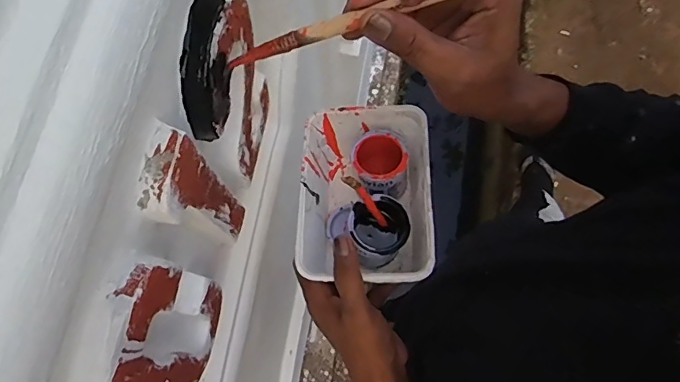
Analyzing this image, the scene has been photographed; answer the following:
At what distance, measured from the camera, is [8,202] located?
0.15 m

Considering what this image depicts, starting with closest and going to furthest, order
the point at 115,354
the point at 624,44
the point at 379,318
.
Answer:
the point at 115,354
the point at 379,318
the point at 624,44

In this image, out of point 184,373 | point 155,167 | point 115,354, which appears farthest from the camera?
point 184,373

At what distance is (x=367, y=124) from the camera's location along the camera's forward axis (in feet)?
1.60

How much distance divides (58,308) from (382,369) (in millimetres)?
283

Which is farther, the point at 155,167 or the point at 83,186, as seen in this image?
the point at 155,167

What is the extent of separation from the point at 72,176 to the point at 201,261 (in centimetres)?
25.7

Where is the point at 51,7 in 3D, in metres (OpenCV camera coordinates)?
(-0.099, -0.063, 0.164)

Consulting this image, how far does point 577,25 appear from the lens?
1529 mm

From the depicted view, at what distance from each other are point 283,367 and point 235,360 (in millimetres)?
599

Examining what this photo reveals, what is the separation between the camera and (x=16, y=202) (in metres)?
0.15

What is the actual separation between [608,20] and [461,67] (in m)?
1.54

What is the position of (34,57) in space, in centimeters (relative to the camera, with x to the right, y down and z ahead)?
(-10.2, -4.5, 16.0)

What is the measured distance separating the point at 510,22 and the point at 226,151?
237mm

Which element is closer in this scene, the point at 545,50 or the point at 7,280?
the point at 7,280

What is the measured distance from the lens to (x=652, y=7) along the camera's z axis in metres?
1.53

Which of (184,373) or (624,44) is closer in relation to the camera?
(184,373)

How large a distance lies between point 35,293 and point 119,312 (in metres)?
0.09

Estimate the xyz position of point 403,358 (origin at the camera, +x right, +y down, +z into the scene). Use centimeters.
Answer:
(5.6, 14.9, 42.4)

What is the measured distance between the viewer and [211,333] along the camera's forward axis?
1.340ft

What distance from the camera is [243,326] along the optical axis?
513 mm

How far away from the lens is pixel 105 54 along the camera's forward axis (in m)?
0.18

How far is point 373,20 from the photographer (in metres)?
0.27
